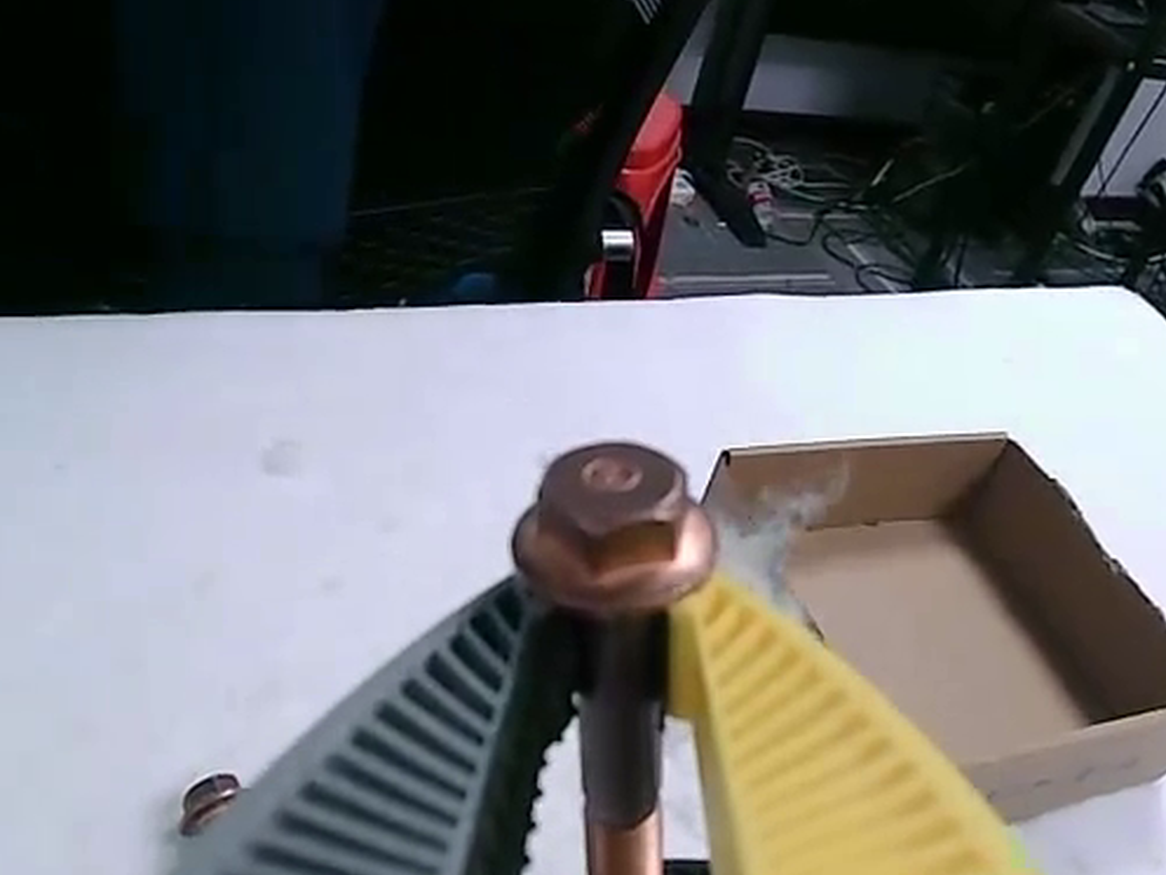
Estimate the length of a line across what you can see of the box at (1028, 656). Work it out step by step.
Real span ≈ 17.0 cm
Opposite edges: (834, 443), (1144, 783)
Span in pixels = √((1144 − 834)² + (783 − 443)²) = 460 px
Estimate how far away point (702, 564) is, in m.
0.115
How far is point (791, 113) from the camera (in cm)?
243.6
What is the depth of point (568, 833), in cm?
32.7
